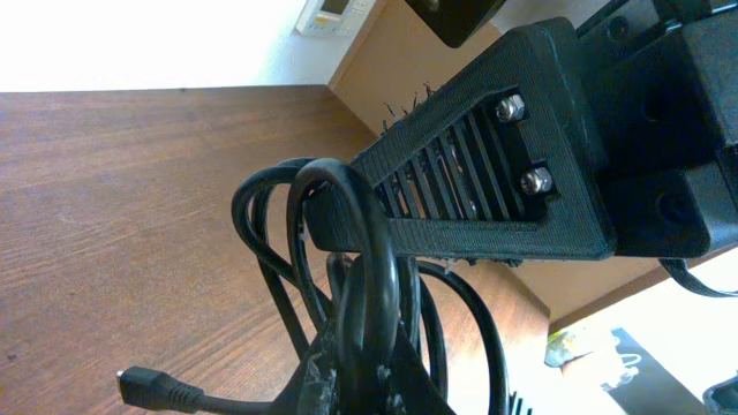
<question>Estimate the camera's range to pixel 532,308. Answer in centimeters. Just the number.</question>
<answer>84.0</answer>
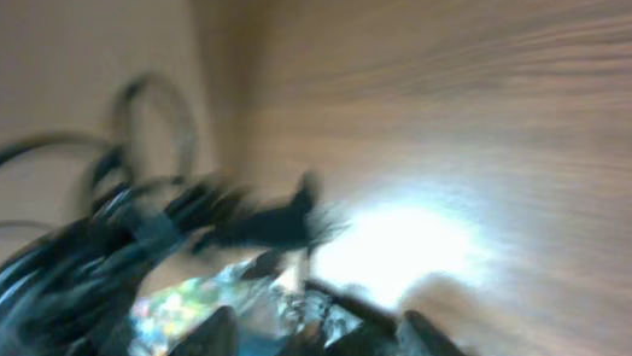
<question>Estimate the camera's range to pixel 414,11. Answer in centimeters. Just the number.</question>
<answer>40.6</answer>
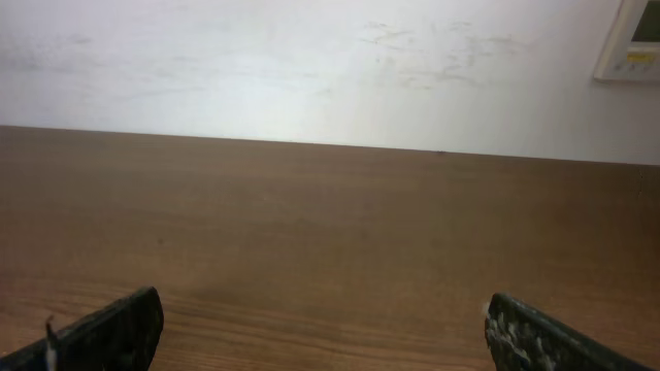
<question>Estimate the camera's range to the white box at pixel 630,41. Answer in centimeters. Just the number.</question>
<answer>48.8</answer>
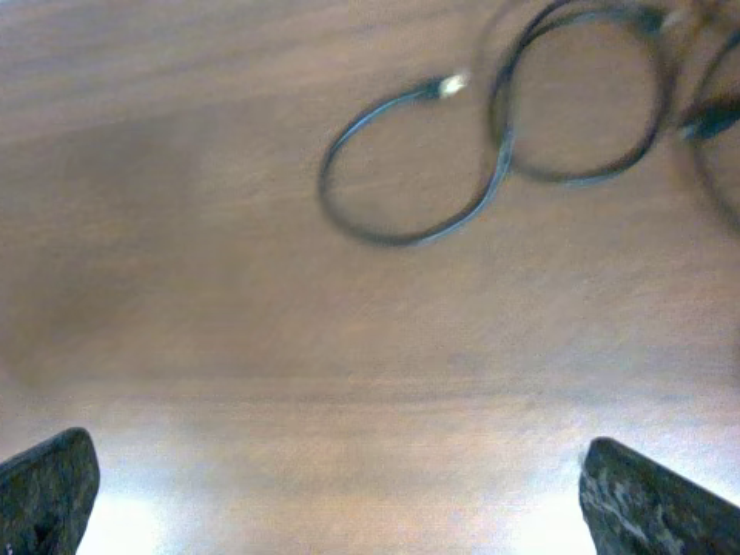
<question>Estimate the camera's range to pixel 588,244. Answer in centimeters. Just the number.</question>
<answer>37.3</answer>
